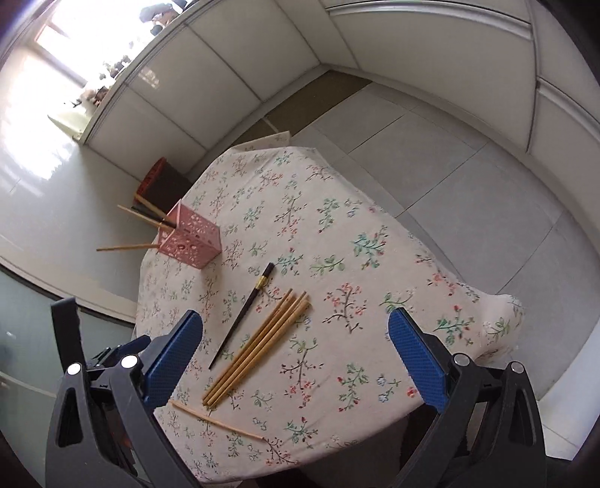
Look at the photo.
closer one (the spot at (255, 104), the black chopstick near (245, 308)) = black chopstick near (245, 308)
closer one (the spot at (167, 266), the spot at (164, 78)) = spot at (167, 266)
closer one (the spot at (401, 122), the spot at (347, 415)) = spot at (347, 415)
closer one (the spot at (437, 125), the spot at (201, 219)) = spot at (201, 219)
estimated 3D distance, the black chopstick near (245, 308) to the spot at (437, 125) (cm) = 74.3
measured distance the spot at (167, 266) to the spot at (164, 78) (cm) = 94.9
